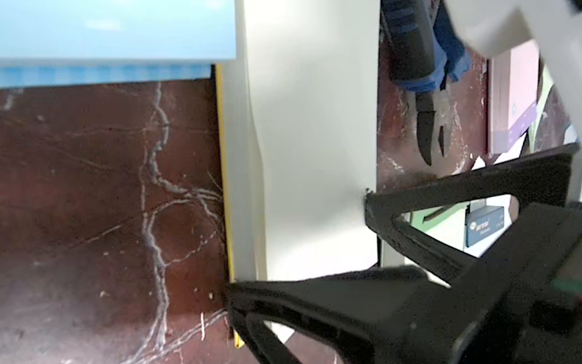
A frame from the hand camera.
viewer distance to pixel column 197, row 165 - 15cm
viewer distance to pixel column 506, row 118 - 39cm
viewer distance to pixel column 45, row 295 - 11cm
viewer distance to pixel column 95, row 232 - 12cm
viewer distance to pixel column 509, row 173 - 18cm
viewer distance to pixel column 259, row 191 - 16cm
